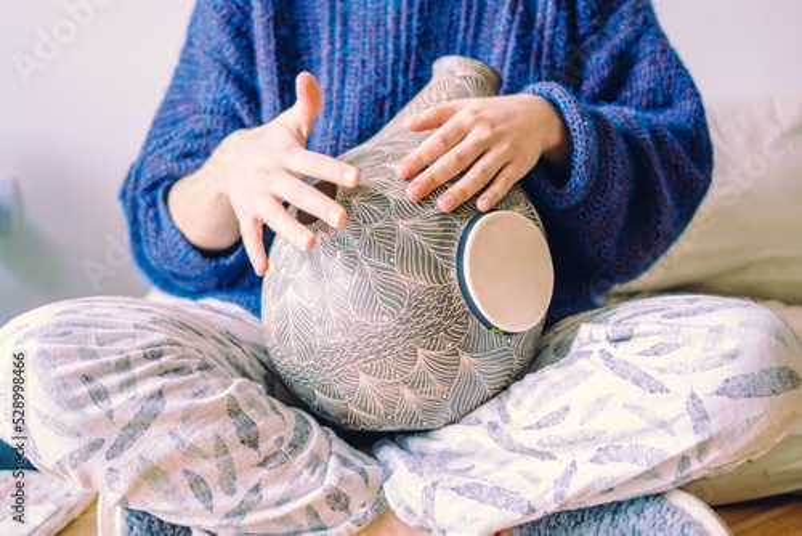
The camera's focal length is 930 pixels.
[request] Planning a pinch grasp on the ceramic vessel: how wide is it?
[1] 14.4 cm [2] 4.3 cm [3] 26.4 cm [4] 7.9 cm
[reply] 3
